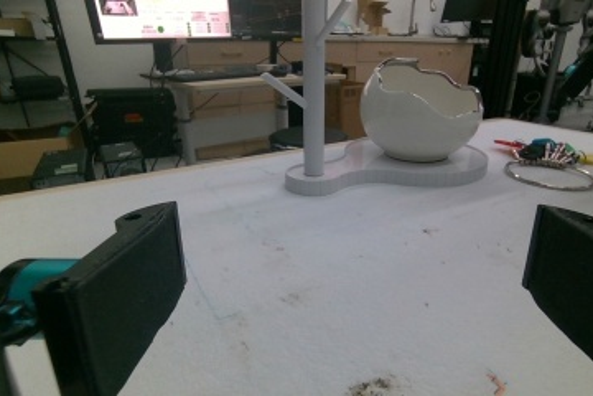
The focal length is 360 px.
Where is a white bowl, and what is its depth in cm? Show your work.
Pixel: (420, 111)
Edges: (364, 89), (468, 139)
Size in pixels = √((468 − 364)² + (139 − 89)²) = 115 px
Physical size ≈ 12.3 cm
Distance from the camera = focal length × physical size / size in pixels = 360 × 12.3 / 115 = 38.5 cm
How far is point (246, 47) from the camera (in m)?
2.249
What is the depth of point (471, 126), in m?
0.377
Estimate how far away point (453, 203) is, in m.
0.336
